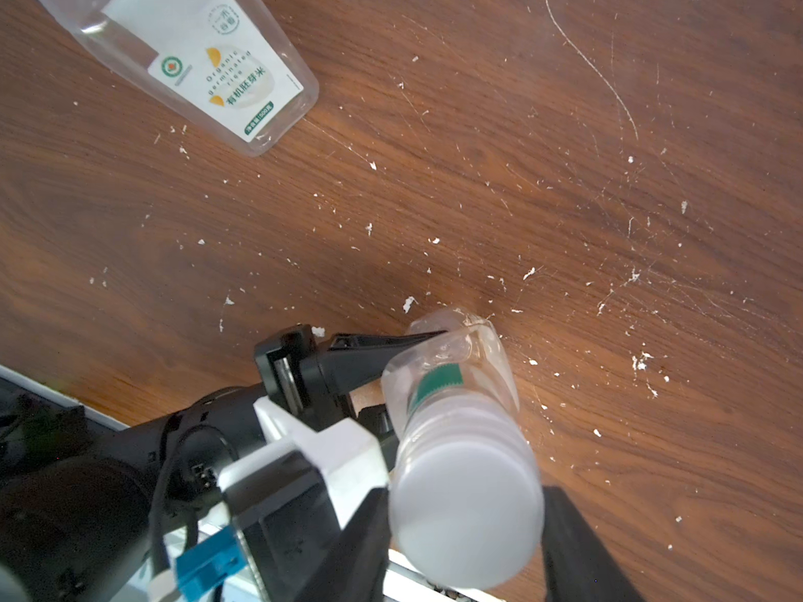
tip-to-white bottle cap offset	right 0.3 cm, up 1.2 cm, back 0.6 cm
